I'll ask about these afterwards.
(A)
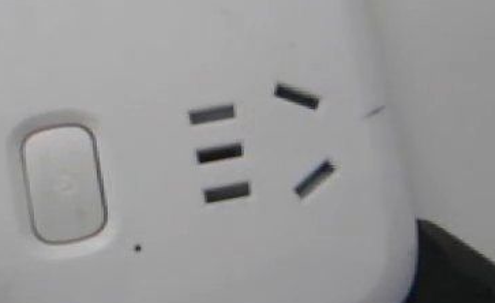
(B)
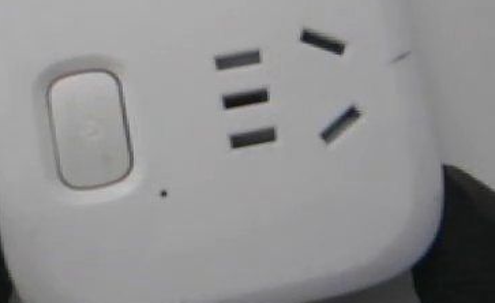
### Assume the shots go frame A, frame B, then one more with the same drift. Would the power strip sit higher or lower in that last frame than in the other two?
Higher

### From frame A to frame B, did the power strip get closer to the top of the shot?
Yes

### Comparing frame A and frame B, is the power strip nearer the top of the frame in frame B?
Yes

